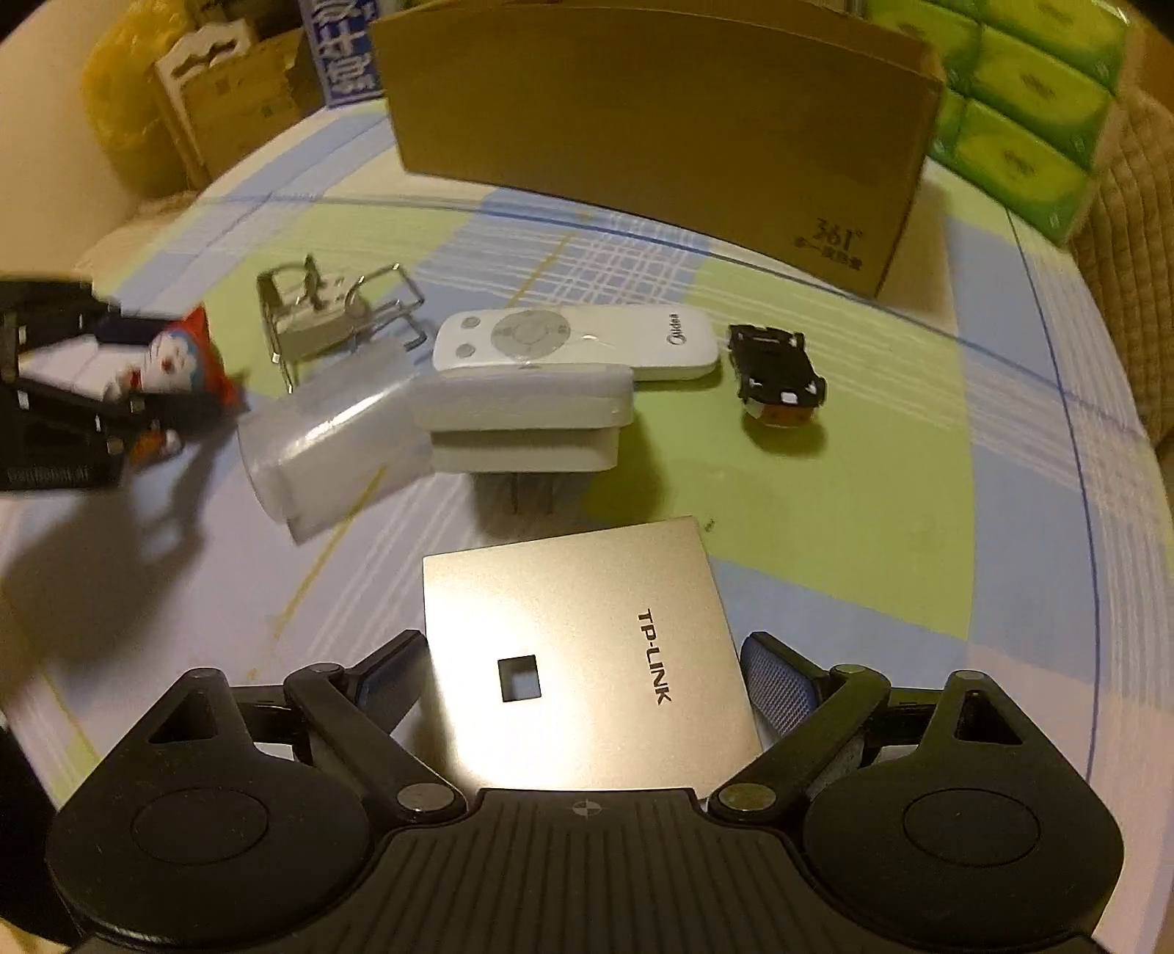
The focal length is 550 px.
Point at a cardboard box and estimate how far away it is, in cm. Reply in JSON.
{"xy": [772, 127], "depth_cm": 19.6}
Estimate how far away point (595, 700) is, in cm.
12.6
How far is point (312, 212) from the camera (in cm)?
31.7
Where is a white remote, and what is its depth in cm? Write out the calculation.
Location: (666, 343)
Endpoints: (435, 342), (717, 342)
Apparent size = 717 − 435 = 282 px
Physical size ≈ 11.4 cm
Depth = focal length × physical size / apparent size = 550 × 11.4 / 282 = 22.2 cm
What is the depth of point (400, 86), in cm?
26.2
